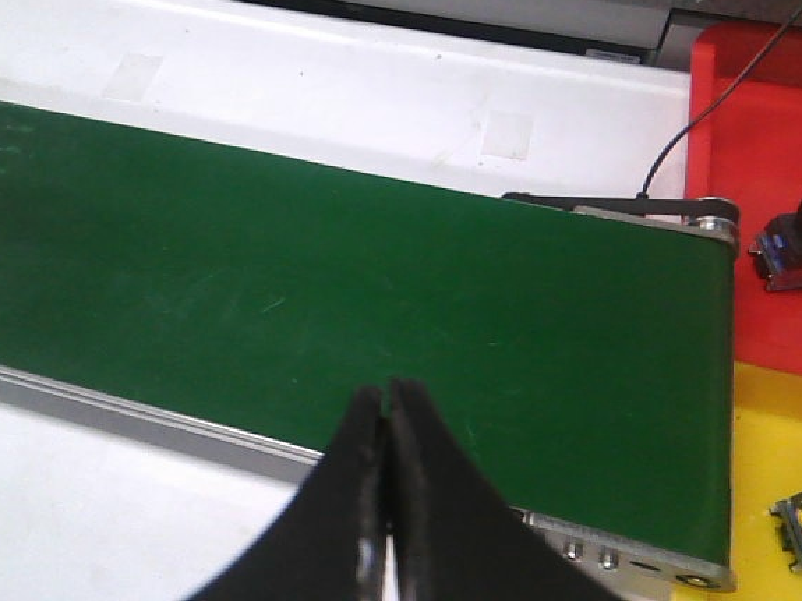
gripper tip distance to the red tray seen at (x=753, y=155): 16.4 inches
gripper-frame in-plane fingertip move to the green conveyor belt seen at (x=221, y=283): 3.2 inches left and 2.4 inches down
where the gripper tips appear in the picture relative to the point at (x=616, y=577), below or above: above
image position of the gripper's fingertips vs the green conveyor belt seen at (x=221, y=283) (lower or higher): lower
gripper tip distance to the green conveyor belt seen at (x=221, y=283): 9.1 inches
